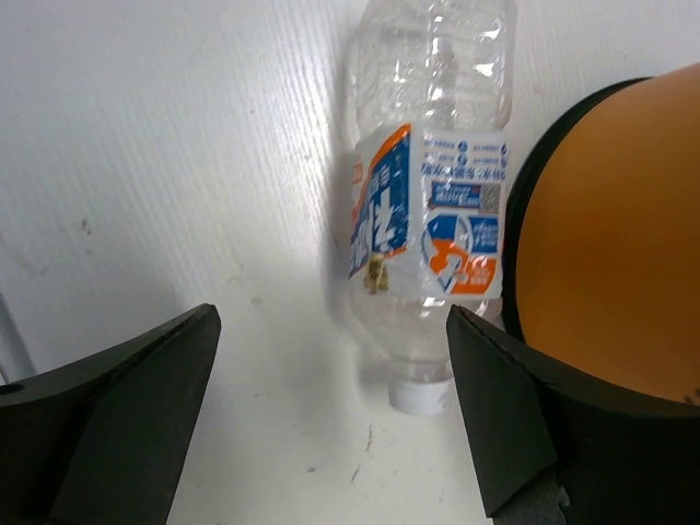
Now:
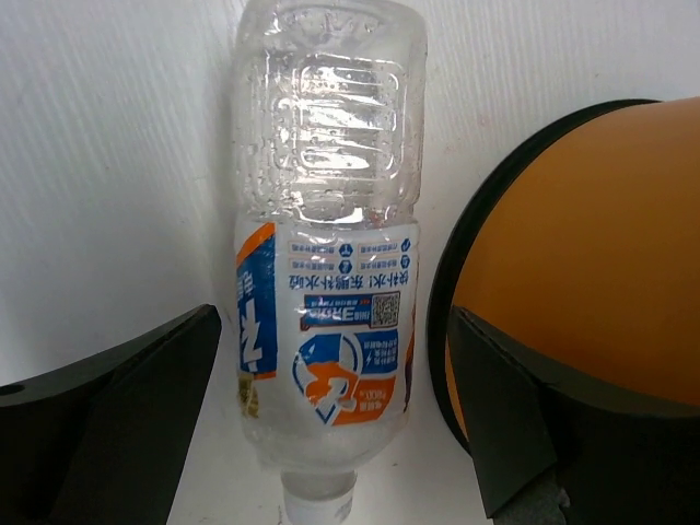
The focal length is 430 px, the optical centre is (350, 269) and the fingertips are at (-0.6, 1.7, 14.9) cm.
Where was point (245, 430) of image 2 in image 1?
[365, 313]
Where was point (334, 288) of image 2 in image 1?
[454, 176]
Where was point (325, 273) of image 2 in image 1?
[448, 163]
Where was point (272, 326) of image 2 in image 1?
[405, 208]
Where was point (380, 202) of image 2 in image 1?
[486, 114]
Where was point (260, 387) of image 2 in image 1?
[391, 263]
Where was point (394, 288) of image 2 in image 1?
[496, 181]
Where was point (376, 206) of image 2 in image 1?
[483, 116]
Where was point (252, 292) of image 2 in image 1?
[388, 182]
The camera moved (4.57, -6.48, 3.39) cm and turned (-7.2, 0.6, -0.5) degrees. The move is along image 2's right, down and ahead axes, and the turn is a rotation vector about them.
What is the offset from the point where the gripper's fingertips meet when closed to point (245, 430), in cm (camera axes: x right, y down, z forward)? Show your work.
In image 1: (365, 313)
Lens distortion: small
Without the rotation = (365, 313) rotated by (7.2, -0.6, 0.5) degrees = (360, 259)
Disparity in y = 259 - 430 = -171 px
Pixels from centre = 259 - 269 = -10 px
Depth = (focal length * move down - pixels from centre * move ahead) / disparity = (430 * (-6.48) - (-10) * 3.39) / (-171) = (-2786.4 - (-33.9)) / (-171) = -2752.5 / (-171) = 16.1 cm
Right of the camera = (x - centre x) * depth / focal length = (245 - 350) * 16.1 / 430 = -3.9 cm
Down from the camera = (y - centre y) * depth / focal length = (430 - 269) * 16.1 / 430 = 6.0 cm
From the fingertips = (right, down, depth) - fingertips = (-3.9, 6.0, 16.1) - (-0.6, 1.7, 14.9) = (-3.3, 4.3, 1.2) cm
Between the fingers? no
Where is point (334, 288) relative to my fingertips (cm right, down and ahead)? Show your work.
In image 1: (454, 176)
Lens distortion: small
Without the rotation = (454, 176) rotated by (7.2, -0.6, 0.5) degrees = (454, 119)
Disparity in y = 119 - 288 = -169 px
Pixels from centre = 119 - 269 = -150 px
Depth = (focal length * move down - pixels from centre * move ahead) / disparity = (430 * (-6.48) - (-150) * 3.39) / (-169) = (-2786.4 - (-508.5)) / (-169) = -2277.9 / (-169) = 13.5 cm
Right of the camera = (x - centre x) * depth / focal length = (334 - 350) * 13.5 / 430 = -0.5 cm
Down from the camera = (y - centre y) * depth / focal length = (288 - 269) * 13.5 / 430 = 0.6 cm
From the fingertips = (right, down, depth) - fingertips = (-0.5, 0.6, 13.5) - (-0.6, 1.7, 14.9) = (0.1, -1.1, -1.4) cm
Between the fingers? maybe
